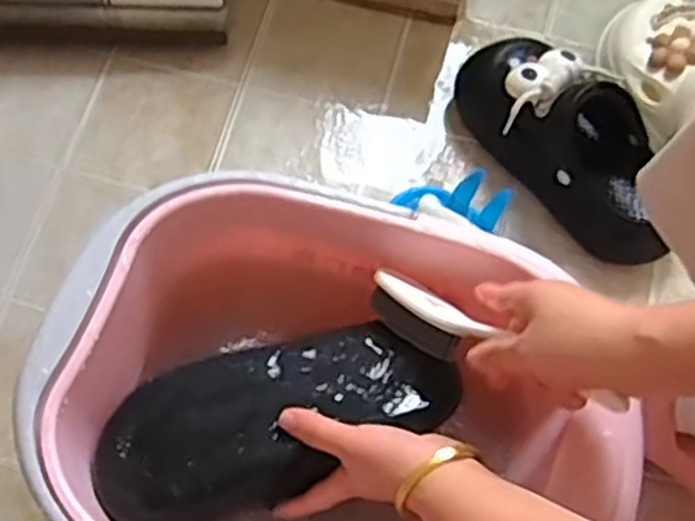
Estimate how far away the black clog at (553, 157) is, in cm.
75.4
